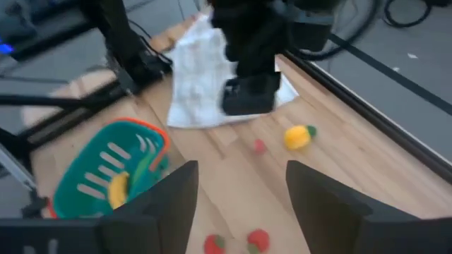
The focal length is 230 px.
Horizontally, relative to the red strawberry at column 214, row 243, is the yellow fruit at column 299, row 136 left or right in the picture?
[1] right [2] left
1
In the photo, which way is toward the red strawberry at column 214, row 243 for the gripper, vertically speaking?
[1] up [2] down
2
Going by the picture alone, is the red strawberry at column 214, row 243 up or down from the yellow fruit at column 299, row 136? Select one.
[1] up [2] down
2
